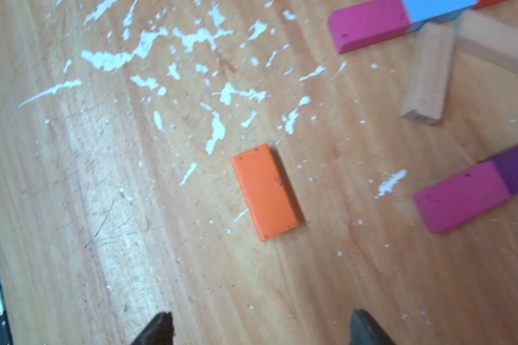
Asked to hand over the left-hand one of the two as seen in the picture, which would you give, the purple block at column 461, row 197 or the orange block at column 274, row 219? the orange block
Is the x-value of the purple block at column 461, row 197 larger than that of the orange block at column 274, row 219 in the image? yes
